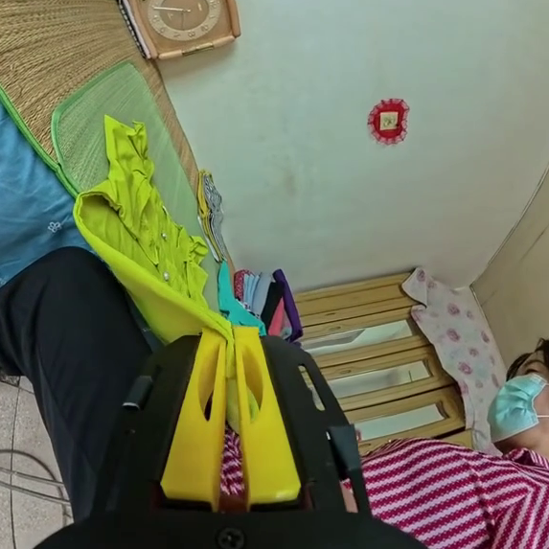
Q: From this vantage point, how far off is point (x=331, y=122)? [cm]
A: It's about 149.1 cm away.
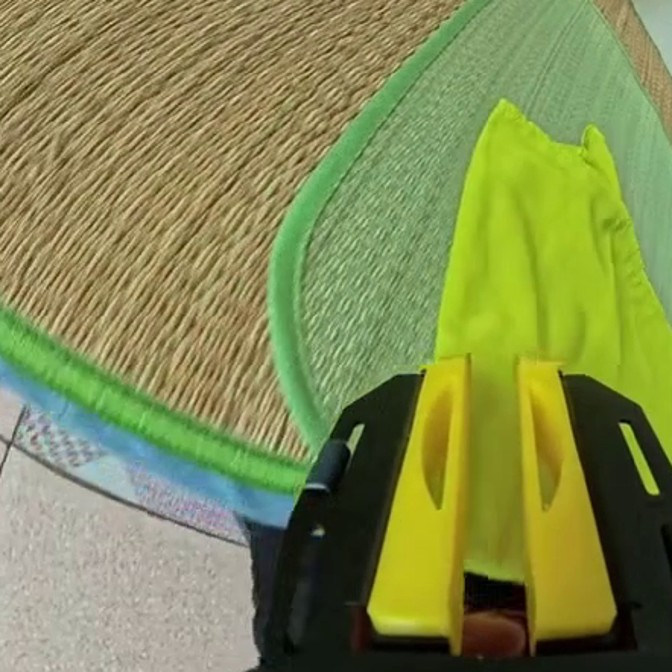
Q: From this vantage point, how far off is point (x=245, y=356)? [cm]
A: It's about 20.1 cm away.
